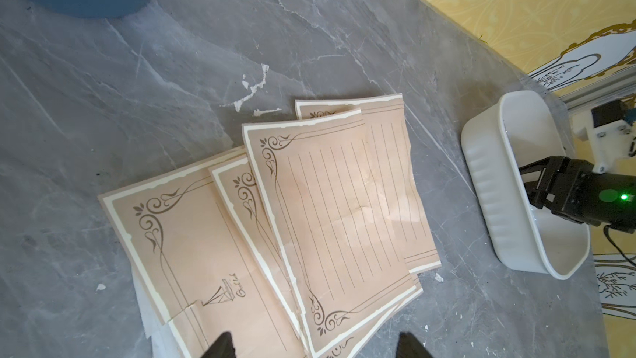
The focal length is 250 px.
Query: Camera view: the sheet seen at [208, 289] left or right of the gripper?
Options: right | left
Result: left
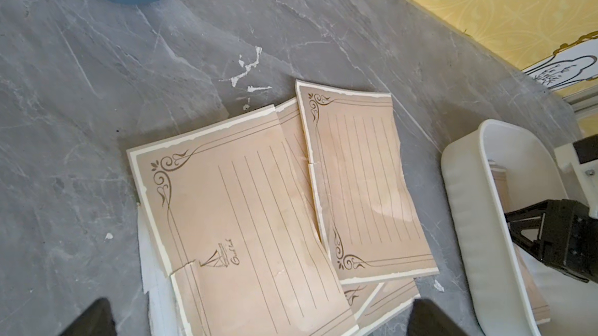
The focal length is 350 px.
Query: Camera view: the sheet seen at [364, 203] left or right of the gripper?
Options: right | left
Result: right
